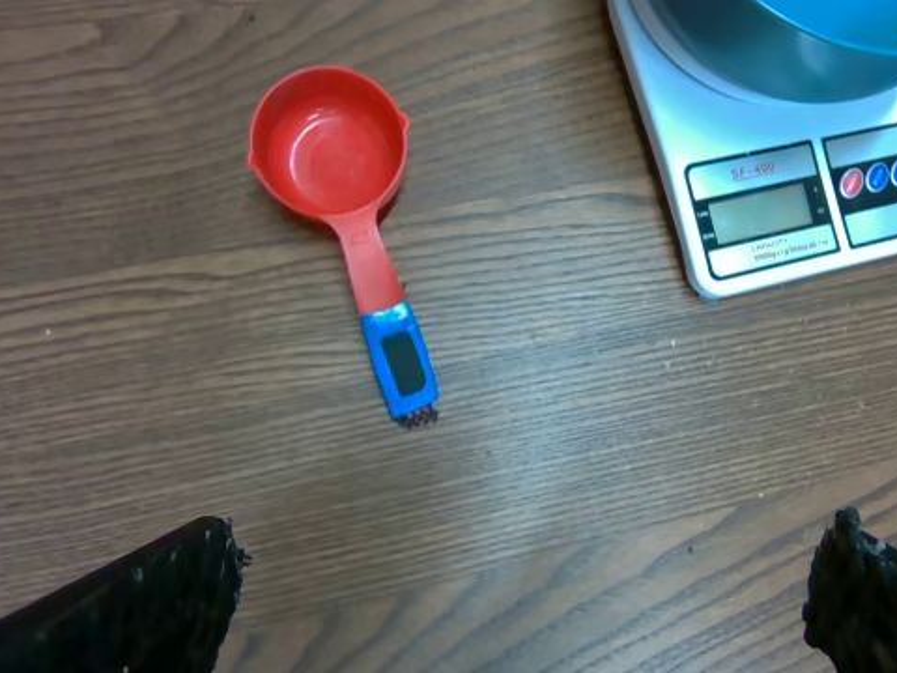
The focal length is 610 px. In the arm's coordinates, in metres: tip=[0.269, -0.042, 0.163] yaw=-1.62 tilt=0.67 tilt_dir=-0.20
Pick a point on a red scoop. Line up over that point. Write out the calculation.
Red scoop: pixel (327, 150)
Where the gripper would land: (482, 497)
Gap right in the image ≈ -0.075 m
Gap up in the image ≈ 0.152 m
Image right, in the arm's axes = (cos(yaw), sin(yaw)) = (cos(-1.62), sin(-1.62)) = (-0.049, -0.999)
Image up, in the arm's axes = (-sin(yaw), cos(yaw)) = (0.999, -0.049)
Move = gap right × image right + gap up × image up = -0.075 × (-0.049, -0.999) + 0.152 × (0.999, -0.049) = (0.156, 0.067) m
Target = tip + move = (0.269, -0.042) + (0.156, 0.067) = (0.425, 0.025) m
Distance to move = √(0.156² + 0.067²) = 0.170 m
Lined up before the move (within 0.02 m)? 0.170 ≥ 0.02, so no
